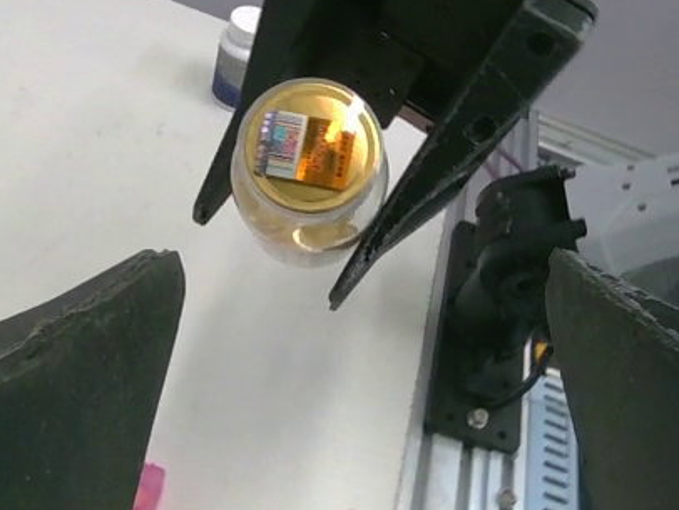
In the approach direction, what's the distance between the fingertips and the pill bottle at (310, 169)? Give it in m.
0.035 m
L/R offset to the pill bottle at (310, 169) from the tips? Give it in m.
left 0.014 m
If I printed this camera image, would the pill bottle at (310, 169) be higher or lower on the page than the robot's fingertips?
higher
